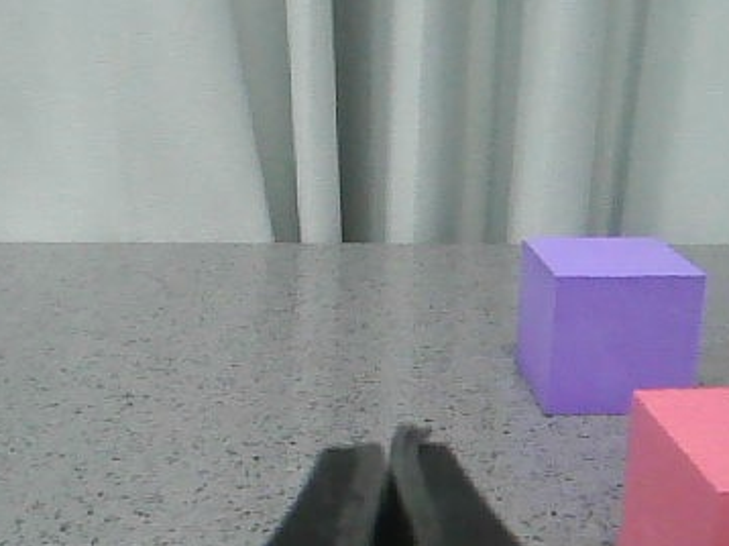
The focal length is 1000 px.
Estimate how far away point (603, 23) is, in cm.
65.1
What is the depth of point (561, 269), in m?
0.399
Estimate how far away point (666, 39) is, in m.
0.664
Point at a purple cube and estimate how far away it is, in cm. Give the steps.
Pixel: (609, 314)
Edges: (520, 323), (699, 328)
Apparent span = sqrt((699 - 520)^2 + (328 - 323)^2) = 179 px
Actual span: about 7.6 cm
Depth = focal length * actual span / apparent span = 1000 * 7.6 / 179 = 42.5 cm
